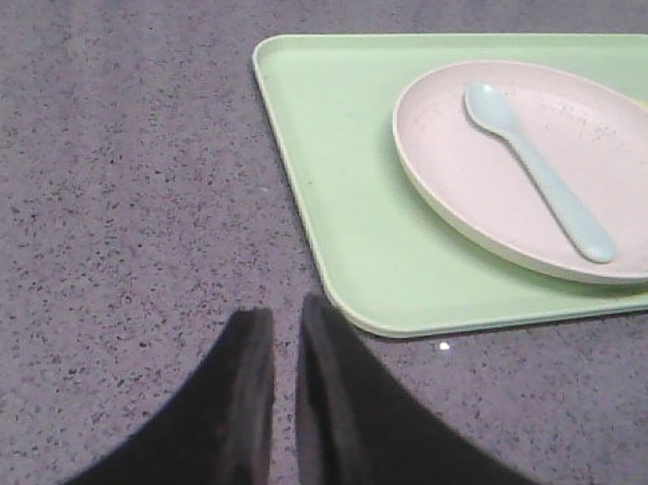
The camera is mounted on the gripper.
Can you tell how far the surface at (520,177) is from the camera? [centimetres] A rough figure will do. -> About 42 centimetres.
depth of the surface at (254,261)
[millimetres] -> About 344 millimetres.
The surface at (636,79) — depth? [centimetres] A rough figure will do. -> About 54 centimetres.
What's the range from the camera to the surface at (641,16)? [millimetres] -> About 626 millimetres.
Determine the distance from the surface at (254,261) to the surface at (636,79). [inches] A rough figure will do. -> About 15 inches.
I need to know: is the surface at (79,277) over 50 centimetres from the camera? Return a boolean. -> False
